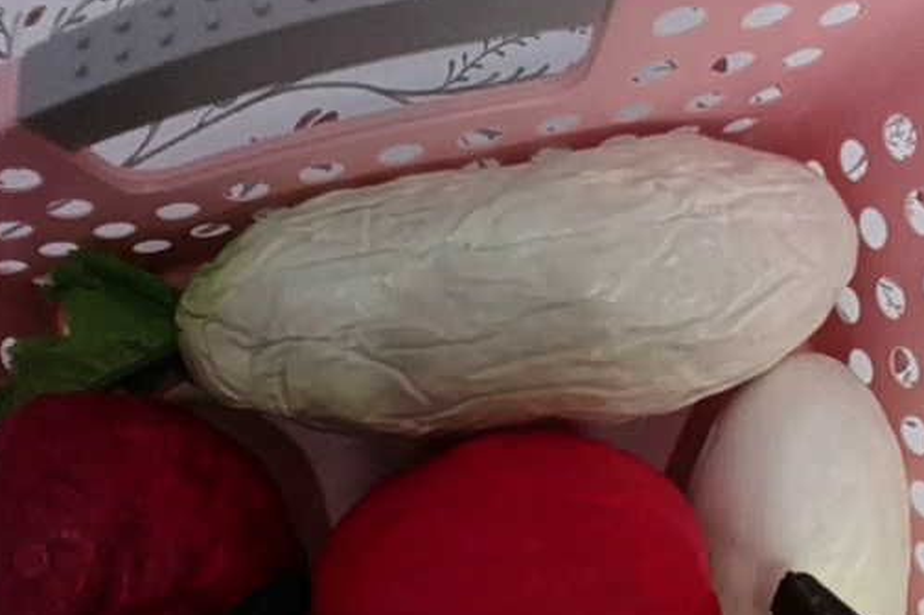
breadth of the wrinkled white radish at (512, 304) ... 4 centimeters
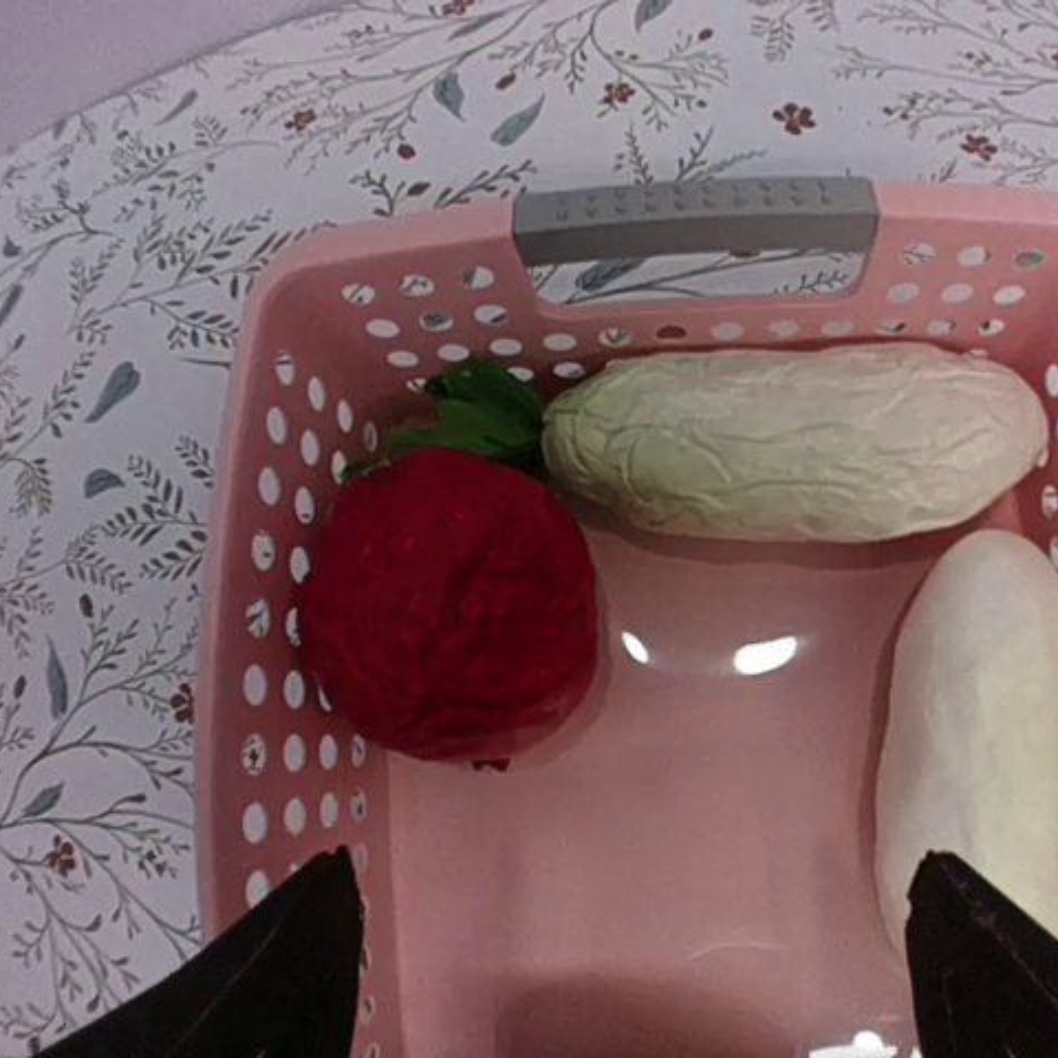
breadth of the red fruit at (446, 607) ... 7 centimeters
